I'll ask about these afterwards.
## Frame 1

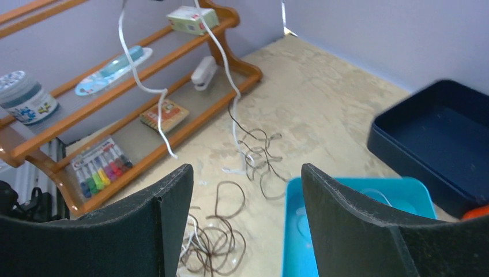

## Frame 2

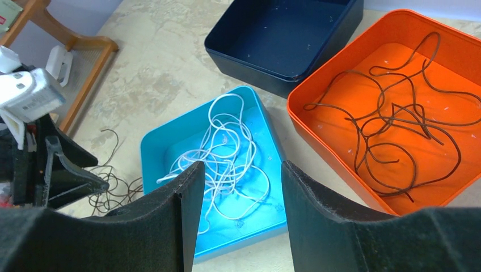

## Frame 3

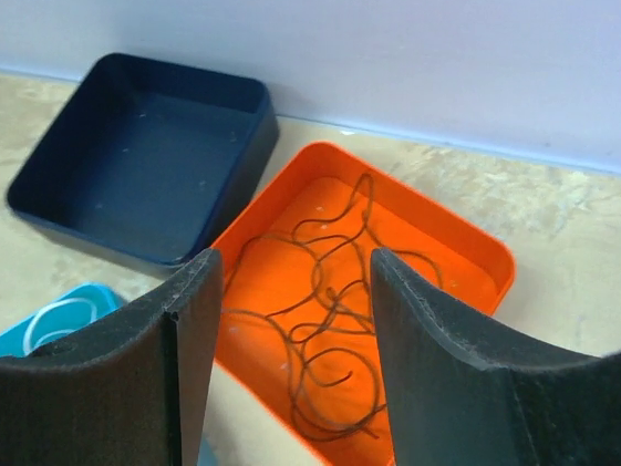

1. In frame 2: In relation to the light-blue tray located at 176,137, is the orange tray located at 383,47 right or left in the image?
right
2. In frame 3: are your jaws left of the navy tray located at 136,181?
nope
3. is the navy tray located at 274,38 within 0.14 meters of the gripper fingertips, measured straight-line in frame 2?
nope
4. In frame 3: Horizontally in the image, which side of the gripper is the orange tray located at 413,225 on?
right
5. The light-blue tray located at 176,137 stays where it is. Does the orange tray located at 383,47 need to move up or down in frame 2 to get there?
down
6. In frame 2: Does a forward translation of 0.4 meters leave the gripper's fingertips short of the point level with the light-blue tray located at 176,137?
nope
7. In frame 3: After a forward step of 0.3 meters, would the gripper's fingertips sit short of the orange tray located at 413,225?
nope
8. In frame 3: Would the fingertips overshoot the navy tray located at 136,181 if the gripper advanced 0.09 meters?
nope
